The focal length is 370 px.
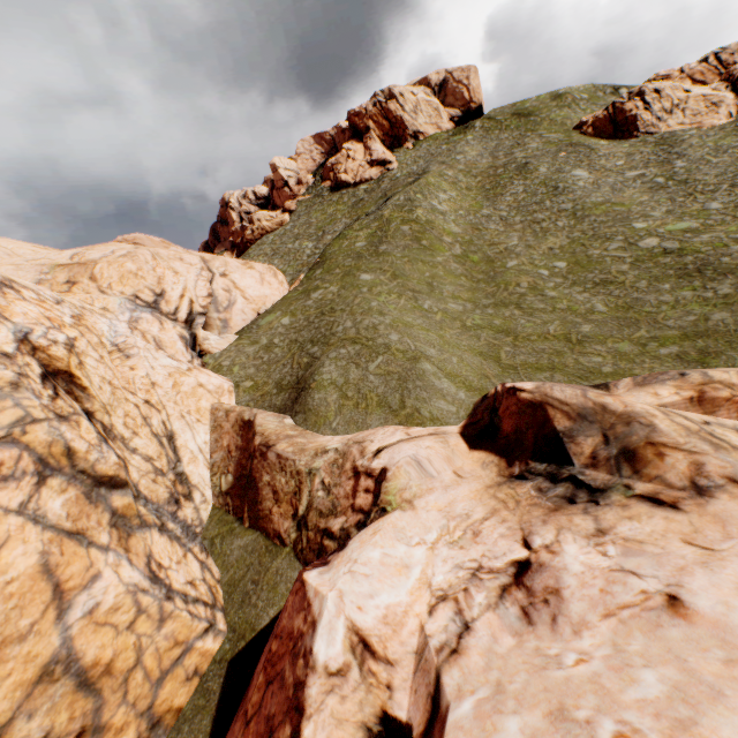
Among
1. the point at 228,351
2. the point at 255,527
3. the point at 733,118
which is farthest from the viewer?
the point at 733,118

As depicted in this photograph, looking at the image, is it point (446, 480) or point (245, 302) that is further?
point (245, 302)

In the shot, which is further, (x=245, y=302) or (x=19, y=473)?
(x=245, y=302)

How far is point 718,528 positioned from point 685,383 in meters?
6.32

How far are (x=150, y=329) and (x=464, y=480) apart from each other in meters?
19.6

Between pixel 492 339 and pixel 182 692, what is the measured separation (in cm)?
2019

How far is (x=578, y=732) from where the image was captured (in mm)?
4574

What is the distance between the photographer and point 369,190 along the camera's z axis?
6191cm

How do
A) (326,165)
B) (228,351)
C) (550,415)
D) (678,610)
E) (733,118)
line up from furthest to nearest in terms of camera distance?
1. (326,165)
2. (733,118)
3. (228,351)
4. (550,415)
5. (678,610)

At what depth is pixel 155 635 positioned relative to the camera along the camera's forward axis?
10227 mm

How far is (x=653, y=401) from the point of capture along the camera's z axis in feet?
41.1

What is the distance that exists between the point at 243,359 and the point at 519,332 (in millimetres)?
17473

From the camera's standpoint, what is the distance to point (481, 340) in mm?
21656

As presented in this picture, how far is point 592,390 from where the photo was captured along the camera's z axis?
44.1ft

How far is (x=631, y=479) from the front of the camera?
9992 mm

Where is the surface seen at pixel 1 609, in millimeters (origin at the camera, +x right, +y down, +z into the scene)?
(-7648, 5006, 7684)

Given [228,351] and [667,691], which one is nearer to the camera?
[667,691]

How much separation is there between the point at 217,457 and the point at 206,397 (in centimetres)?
370

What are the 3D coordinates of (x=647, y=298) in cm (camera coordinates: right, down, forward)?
(1616, -411, 2141)

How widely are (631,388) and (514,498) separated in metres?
6.51

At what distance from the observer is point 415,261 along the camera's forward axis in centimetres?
3034

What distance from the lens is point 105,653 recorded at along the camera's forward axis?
9109mm

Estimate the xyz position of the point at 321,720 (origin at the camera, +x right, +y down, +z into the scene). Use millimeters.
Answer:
(-849, 6230, 6547)
